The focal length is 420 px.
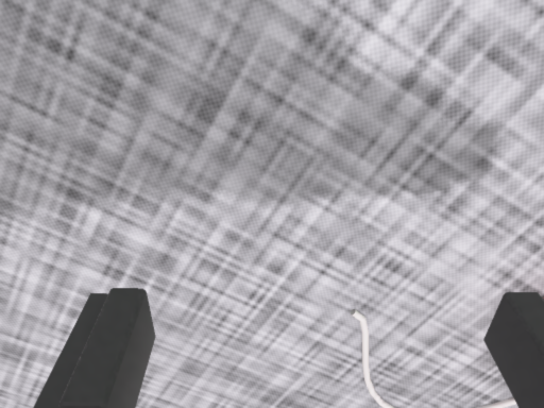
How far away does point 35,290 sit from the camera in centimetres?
20.5

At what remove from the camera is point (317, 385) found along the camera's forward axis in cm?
23.9

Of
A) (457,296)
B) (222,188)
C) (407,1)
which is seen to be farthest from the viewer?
(457,296)

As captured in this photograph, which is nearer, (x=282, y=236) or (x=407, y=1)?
(x=407, y=1)

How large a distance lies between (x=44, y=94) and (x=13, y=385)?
0.612 ft

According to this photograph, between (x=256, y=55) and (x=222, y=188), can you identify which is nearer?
(x=256, y=55)

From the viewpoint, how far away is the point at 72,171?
0.557ft

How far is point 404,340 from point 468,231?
0.072 metres

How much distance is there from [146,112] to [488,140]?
0.427ft

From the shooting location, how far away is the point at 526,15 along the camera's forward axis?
136 mm

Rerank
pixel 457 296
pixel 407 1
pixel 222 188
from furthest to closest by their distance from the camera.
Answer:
pixel 457 296
pixel 222 188
pixel 407 1

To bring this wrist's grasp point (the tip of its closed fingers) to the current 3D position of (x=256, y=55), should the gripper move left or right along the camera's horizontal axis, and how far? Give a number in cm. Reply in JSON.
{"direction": "left", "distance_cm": 1.9}

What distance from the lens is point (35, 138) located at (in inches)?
6.40

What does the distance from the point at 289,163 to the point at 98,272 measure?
0.107 metres

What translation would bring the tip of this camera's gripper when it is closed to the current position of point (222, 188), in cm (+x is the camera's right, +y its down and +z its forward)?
(-3.4, -3.6, 6.3)

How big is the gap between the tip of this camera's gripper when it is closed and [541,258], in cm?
13.4

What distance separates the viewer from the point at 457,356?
22.4cm

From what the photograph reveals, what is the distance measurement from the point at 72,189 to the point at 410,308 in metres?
0.166

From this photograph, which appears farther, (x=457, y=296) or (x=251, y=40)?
(x=457, y=296)

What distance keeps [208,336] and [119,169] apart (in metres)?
0.102

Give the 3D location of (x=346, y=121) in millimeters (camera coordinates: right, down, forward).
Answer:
(28, -31, 156)

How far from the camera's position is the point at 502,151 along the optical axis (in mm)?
161

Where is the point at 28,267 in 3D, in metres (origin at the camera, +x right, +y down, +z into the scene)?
(-0.115, 0.030, 0.197)

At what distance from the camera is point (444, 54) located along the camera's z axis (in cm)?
14.3

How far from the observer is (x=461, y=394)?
0.791ft

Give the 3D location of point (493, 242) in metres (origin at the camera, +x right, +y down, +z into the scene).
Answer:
(0.098, 0.017, 0.184)
